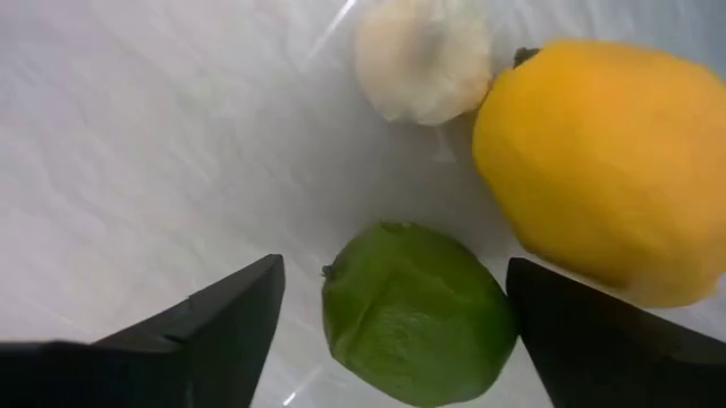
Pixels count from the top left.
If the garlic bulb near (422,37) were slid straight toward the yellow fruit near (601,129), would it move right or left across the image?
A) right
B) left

A)

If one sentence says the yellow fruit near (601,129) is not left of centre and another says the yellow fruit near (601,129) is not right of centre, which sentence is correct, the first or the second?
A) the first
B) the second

A)

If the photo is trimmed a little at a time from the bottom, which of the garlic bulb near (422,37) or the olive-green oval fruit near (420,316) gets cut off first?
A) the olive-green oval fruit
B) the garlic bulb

A)

